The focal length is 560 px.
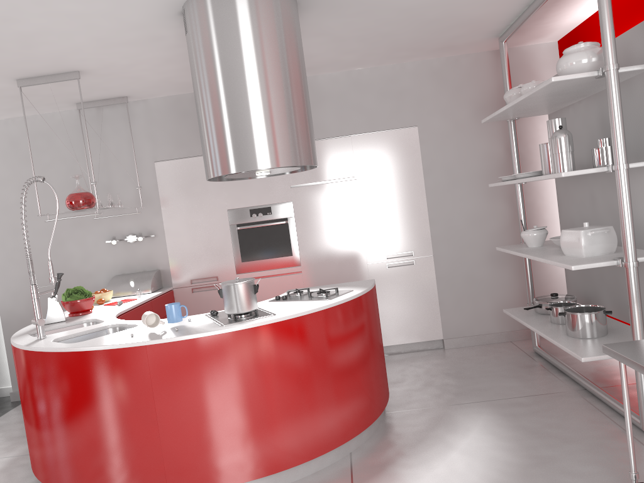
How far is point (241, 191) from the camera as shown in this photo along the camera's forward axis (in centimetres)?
506

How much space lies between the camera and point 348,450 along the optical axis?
319 centimetres

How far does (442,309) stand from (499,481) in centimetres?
246

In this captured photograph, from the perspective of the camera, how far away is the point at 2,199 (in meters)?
5.13

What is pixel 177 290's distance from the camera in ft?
16.8

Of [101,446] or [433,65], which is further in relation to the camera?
[433,65]

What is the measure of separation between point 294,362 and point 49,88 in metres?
3.01

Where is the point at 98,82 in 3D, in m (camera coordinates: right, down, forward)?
(-1.73, -1.23, 4.31)

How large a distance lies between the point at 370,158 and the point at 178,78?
1765mm

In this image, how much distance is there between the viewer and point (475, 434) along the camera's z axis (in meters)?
3.22

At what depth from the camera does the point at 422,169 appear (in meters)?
5.00

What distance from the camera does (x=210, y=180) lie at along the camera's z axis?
326cm

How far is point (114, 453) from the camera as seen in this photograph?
2.78m

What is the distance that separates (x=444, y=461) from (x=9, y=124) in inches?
184

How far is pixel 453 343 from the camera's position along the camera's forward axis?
16.6 ft

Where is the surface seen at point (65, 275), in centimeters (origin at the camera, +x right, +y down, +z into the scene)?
(-238, 32, 516)

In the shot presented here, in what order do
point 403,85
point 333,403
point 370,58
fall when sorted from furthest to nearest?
1. point 403,85
2. point 370,58
3. point 333,403

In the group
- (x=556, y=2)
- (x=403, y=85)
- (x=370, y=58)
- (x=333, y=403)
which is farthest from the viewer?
(x=403, y=85)

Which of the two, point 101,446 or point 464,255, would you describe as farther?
point 464,255

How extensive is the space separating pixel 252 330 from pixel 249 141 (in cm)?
97

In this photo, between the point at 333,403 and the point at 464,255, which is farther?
the point at 464,255

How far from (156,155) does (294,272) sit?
5.38ft

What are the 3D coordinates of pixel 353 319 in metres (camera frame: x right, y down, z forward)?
(0.19, 0.46, 3.25)
